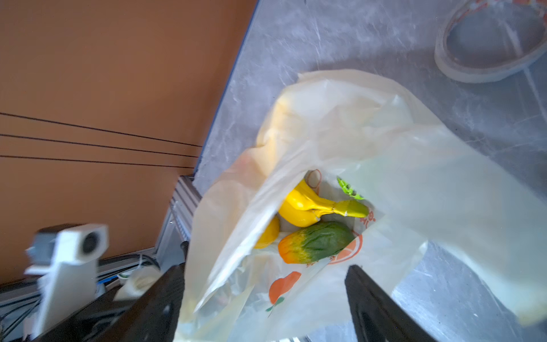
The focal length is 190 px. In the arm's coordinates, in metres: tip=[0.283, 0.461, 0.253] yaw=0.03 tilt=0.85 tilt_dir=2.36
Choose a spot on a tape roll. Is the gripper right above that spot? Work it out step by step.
Tape roll: at (460, 73)
Going straight down, the gripper lands at: (359, 219)
Offset right in the image ≈ 0.111 m
Offset up in the image ≈ 0.159 m
Image right, in the arm's axes = (cos(yaw), sin(yaw)) = (cos(0.03), sin(0.03)) = (1.000, 0.030)
Image up, in the arm's axes = (-sin(yaw), cos(yaw)) = (-0.030, 1.000)
Move = offset right × image right + offset up × image up = 0.111 × (1.000, 0.030) + 0.159 × (-0.030, 1.000) = (0.106, 0.162) m
Target = tip + move = (0.283, 0.461) + (0.106, 0.162) = (0.389, 0.623) m
Length of the move = √(0.106² + 0.162²) = 0.194 m
Lined up (within 0.02 m)? 0.194 ≥ 0.02, so no
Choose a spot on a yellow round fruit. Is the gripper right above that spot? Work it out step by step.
Yellow round fruit: at (270, 234)
Going straight down, the gripper lands at: (359, 219)
Offset right in the image ≈ -0.147 m
Offset up in the image ≈ -0.037 m
Image right, in the arm's axes = (cos(yaw), sin(yaw)) = (cos(0.03), sin(0.03)) = (1.000, 0.030)
Image up, in the arm's axes = (-sin(yaw), cos(yaw)) = (-0.030, 1.000)
Move = offset right × image right + offset up × image up = -0.147 × (1.000, 0.030) + (-0.037) × (-0.030, 1.000) = (-0.146, -0.041) m
Target = tip + move = (0.283, 0.461) + (-0.146, -0.041) = (0.137, 0.420) m
Length of the move = √((-0.146)² + (-0.041)²) = 0.152 m
Lined up (within 0.02 m)? 0.152 ≥ 0.02, so no
